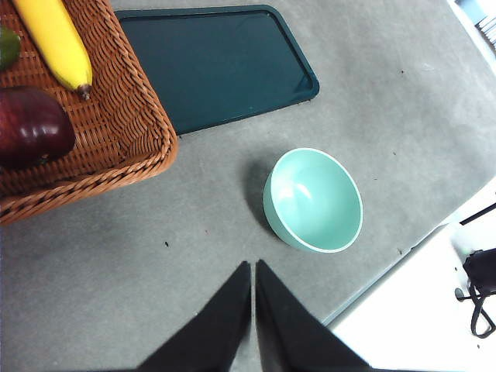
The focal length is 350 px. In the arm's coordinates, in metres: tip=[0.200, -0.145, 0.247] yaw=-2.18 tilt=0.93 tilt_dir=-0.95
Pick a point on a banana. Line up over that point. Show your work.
Banana: pixel (54, 39)
Spot straight below the gripper: (148, 335)
Offset right in the picture: about -0.125 m
Offset up in the picture: about 0.236 m
Picture right, in the arm's axes = (cos(yaw), sin(yaw)) = (cos(-2.18), sin(-2.18)) = (-0.572, -0.820)
Picture up, in the arm's axes = (-sin(yaw), cos(yaw)) = (0.820, -0.572)
Move = offset right * picture right + offset up * picture up = -0.125 * (-0.572, -0.820) + 0.236 * (0.820, -0.572) = (0.265, -0.032) m
New position = tip + move = (0.200, -0.145) + (0.265, -0.032) = (0.465, -0.177) m
Distance to move = sqrt(0.265^2 + (-0.032)^2) = 0.267 m
Already lined up (within 0.02 m)? 0.267 >= 0.02, so no
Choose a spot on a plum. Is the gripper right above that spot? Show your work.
Plum: pixel (33, 126)
Spot straight below the gripper: (148, 335)
Offset right in the picture: about -0.115 m
Offset up in the picture: about 0.135 m
Picture right, in the arm's axes = (cos(yaw), sin(yaw)) = (cos(-2.18), sin(-2.18)) = (-0.572, -0.820)
Picture up, in the arm's axes = (-sin(yaw), cos(yaw)) = (0.820, -0.572)
Move = offset right * picture right + offset up * picture up = -0.115 * (-0.572, -0.820) + 0.135 * (0.820, -0.572) = (0.176, 0.017) m
New position = tip + move = (0.200, -0.145) + (0.176, 0.017) = (0.376, -0.128) m
Distance to move = sqrt(0.176^2 + 0.017^2) = 0.177 m
Lined up (within 0.02 m)? 0.177 >= 0.02, so no
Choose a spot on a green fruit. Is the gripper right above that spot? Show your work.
Green fruit: pixel (8, 46)
Spot straight below the gripper: (148, 335)
Offset right in the picture: about -0.155 m
Offset up in the picture: about 0.213 m
Picture right, in the arm's axes = (cos(yaw), sin(yaw)) = (cos(-2.18), sin(-2.18)) = (-0.572, -0.820)
Picture up, in the arm's axes = (-sin(yaw), cos(yaw)) = (0.820, -0.572)
Move = offset right * picture right + offset up * picture up = -0.155 * (-0.572, -0.820) + 0.213 * (0.820, -0.572) = (0.263, 0.005) m
New position = tip + move = (0.200, -0.145) + (0.263, 0.005) = (0.463, -0.140) m
Distance to move = sqrt(0.263^2 + 0.005^2) = 0.263 m
Lined up (within 0.02 m)? 0.263 >= 0.02, so no
